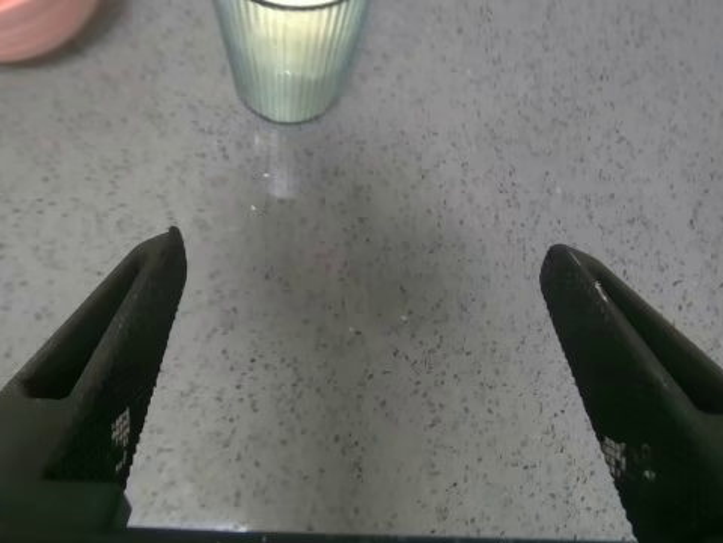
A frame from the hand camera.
**Camera distance of the point at 362,162, in millimeters?**
approximately 311 mm

**Say the depth of the point at 661,513. Report lengths in millimeters.**
approximately 80 mm

**Let me know the depth of the point at 452,89. Report lengths in millimeters.**
approximately 334 mm

**Which is closer to the camera if you compare the point at 130,222 and the point at 106,406?**
the point at 106,406

**Depth reading at the point at 413,174, in millimeters?**
approximately 315 mm

**Compute the depth of the point at 491,463 in camera coordinates. Report lengths in millimeters.**
approximately 279 mm

